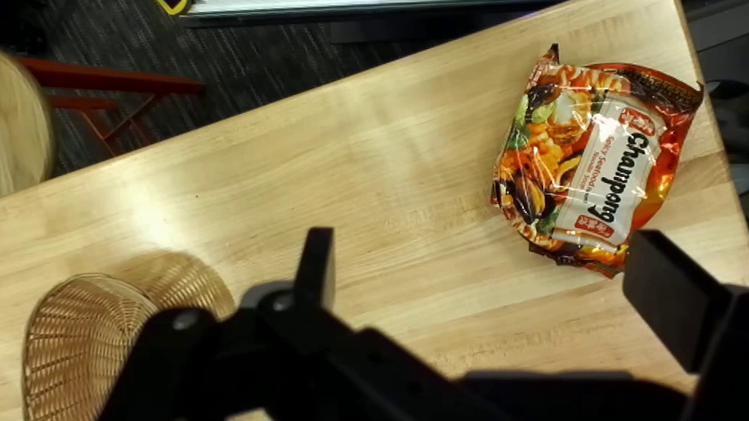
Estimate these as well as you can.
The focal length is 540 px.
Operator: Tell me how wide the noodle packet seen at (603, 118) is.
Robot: roughly 12.9 cm
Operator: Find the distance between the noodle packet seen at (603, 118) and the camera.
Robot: roughly 41.2 cm
